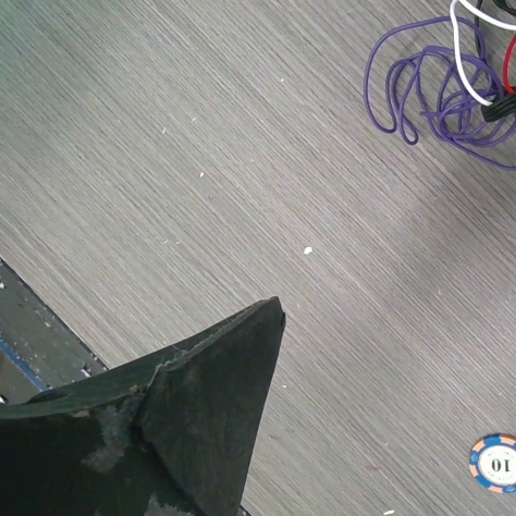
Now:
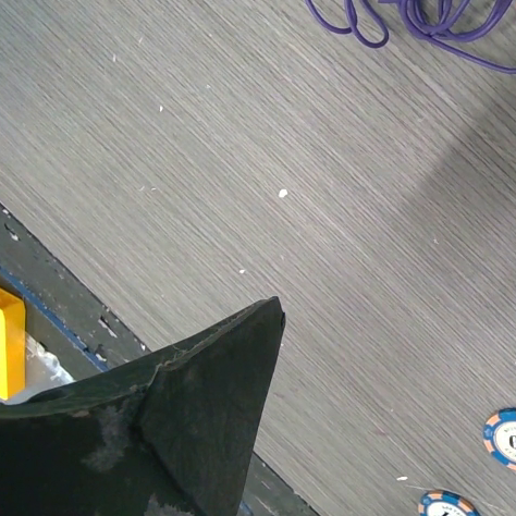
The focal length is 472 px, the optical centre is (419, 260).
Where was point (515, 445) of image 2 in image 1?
[496, 468]
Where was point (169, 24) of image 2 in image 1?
[224, 109]
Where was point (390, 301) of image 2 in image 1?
[395, 343]
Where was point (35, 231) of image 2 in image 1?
[28, 278]
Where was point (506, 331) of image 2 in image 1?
[493, 366]
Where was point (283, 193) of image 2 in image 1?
[308, 250]
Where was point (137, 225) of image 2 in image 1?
[152, 275]
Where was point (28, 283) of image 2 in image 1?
[3, 332]
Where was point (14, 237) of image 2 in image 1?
[0, 285]
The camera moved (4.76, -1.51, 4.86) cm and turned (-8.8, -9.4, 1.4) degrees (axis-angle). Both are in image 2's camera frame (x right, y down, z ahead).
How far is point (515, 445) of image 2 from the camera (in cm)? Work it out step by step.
Match in image 1: (496, 468)
Lens distortion: small
Corrected for the turn = (496, 468) rotated by (8.8, 9.4, -1.4) degrees = (576, 390)
Parallax in x = 576 - 515 = 61 px
Pixels from centre = 576 - 419 = 157 px
Depth = (focal length · move right - pixels from centre · move ahead) / parallax = (472 · 4.76 - 157 · 4.86) / 61 = (2246.72 - 763.02) / 61 = 1483.7 / 61 = 24.3 cm
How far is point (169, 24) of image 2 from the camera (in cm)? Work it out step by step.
Match in image 1: (224, 109)
Lens distortion: small
Corrected for the turn = (224, 109) rotated by (8.8, 9.4, -1.4) degrees = (296, 39)
Parallax in x = 296 - 169 = 127 px
Pixels from centre = 296 - 419 = -123 px
Depth = (focal length · move right - pixels from centre · move ahead) / parallax = (472 · 4.76 - (-123) · 4.86) / 127 = (2246.72 - (-597.78)) / 127 = 2844.5 / 127 = 22.4 cm
